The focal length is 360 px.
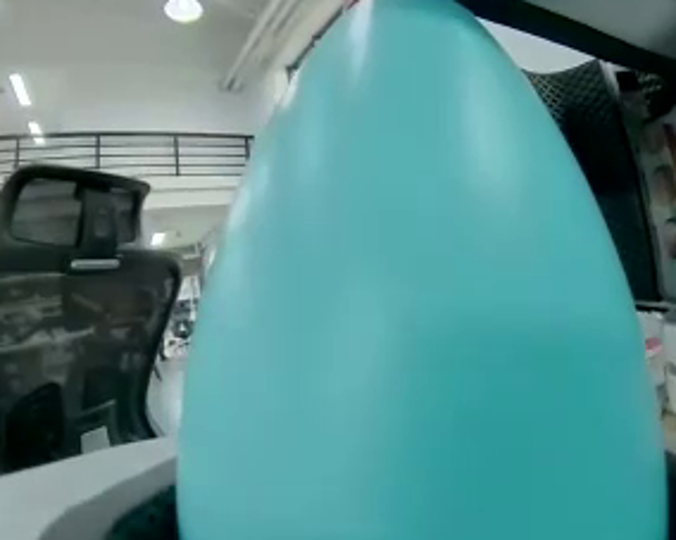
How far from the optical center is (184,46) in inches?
202.27

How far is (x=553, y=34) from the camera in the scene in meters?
0.059

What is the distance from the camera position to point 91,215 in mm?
638

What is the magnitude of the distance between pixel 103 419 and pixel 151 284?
319 millimetres

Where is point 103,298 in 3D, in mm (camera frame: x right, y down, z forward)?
(-468, 58, 683)

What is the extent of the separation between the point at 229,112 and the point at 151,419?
602.8cm

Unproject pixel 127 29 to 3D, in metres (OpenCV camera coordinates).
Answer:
(-3.246, -3.415, 4.485)

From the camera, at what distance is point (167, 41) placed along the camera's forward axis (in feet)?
16.187

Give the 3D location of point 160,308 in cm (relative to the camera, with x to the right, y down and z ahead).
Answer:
(-42.0, 9.0, 83.8)

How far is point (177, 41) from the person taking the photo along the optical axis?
503.4 centimetres

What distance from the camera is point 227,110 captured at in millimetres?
5897

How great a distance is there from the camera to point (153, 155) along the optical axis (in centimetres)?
529.9

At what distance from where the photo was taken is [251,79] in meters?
5.862

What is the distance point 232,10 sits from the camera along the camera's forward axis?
475.1 centimetres

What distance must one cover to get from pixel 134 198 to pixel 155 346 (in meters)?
0.352
